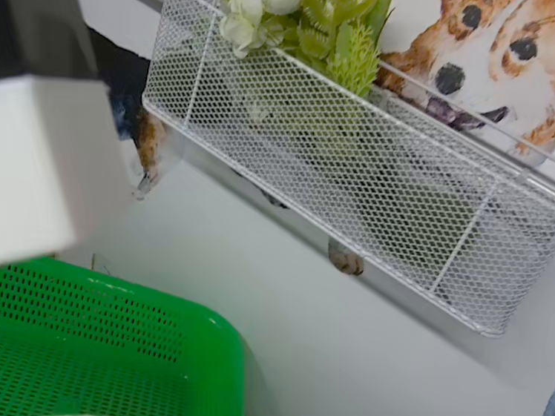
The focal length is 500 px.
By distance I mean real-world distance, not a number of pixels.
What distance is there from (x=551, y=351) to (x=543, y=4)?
11.80 inches

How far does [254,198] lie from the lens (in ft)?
2.05

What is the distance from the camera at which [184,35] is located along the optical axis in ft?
1.54

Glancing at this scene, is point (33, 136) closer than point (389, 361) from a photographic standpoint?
Yes

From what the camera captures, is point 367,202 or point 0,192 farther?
point 367,202

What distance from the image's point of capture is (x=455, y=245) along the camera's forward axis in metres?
0.38

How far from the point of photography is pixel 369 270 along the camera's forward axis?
57.1cm

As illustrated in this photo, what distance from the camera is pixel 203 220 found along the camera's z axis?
26.24 inches

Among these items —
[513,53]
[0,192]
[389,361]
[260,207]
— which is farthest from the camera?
[260,207]

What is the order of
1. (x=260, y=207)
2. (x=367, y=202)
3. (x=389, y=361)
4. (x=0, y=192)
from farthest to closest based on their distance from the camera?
(x=260, y=207) → (x=389, y=361) → (x=367, y=202) → (x=0, y=192)

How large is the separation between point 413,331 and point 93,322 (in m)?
0.41

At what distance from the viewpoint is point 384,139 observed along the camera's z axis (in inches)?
15.67

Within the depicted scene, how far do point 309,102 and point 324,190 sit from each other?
0.230 ft

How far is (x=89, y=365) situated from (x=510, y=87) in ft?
1.84

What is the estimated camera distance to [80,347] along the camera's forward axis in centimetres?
64.5

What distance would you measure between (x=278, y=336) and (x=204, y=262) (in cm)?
13.9

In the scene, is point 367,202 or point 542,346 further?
point 542,346

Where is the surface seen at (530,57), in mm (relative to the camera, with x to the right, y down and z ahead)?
(220, -118, 465)

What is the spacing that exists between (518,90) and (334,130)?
181 mm

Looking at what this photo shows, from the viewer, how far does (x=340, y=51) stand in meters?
0.40

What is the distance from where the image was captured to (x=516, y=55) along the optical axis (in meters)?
0.47

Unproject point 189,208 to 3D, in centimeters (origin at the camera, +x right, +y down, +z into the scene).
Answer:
(-11.9, 0.5, 67.5)

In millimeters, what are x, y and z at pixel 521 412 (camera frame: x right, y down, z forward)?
(264, 208, 514)
